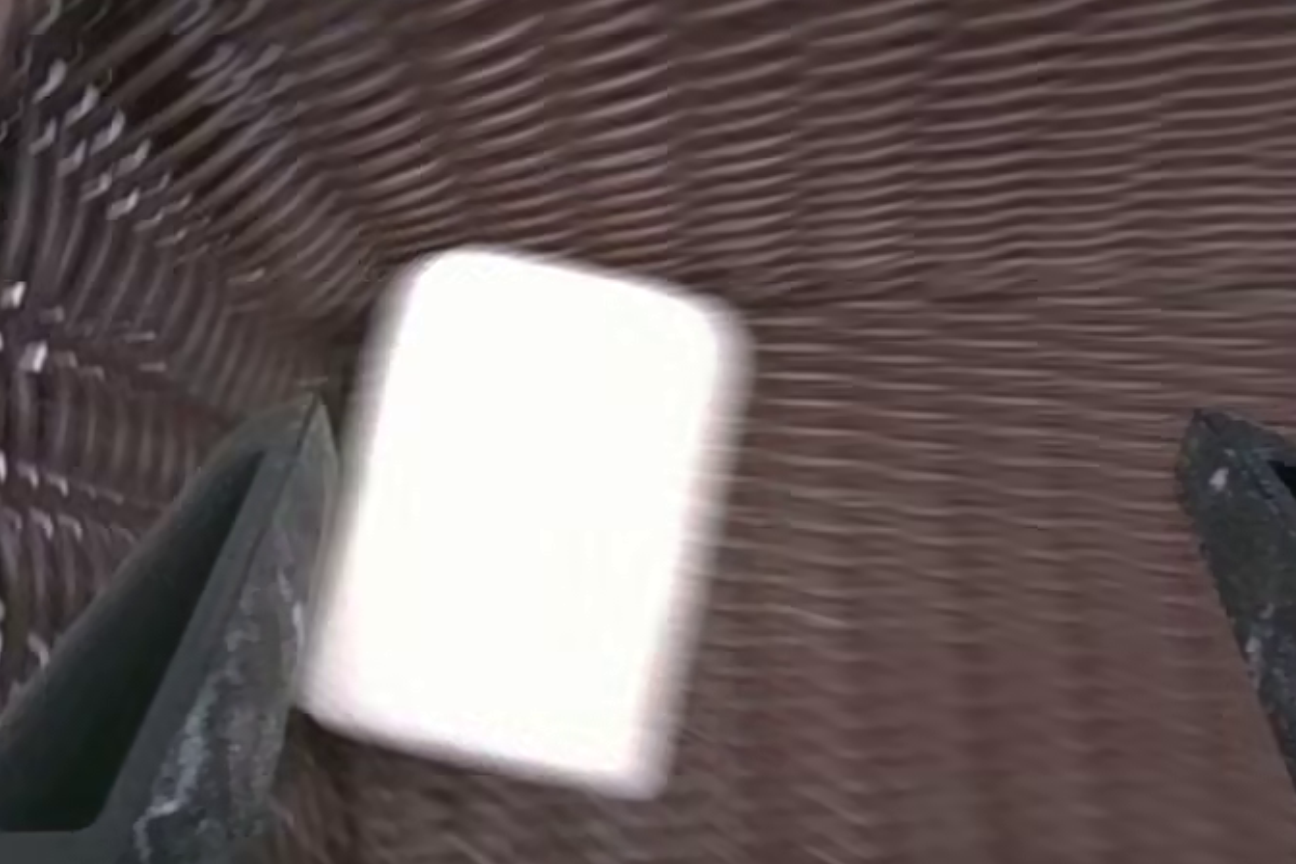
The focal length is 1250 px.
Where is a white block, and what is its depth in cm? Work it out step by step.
Location: (552, 392)
Edge pixels: (475, 764), (574, 268)
Size in pixels = sqrt((574 - 475)**2 + (764 - 268)**2) = 506 px
Real size ~ 10.5 cm
Depth = focal length * real size / size in pixels = 1250 * 10.5 / 506 = 25.9 cm
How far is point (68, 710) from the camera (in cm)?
8.5
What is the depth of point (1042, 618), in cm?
25.5
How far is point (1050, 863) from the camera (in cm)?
24.6
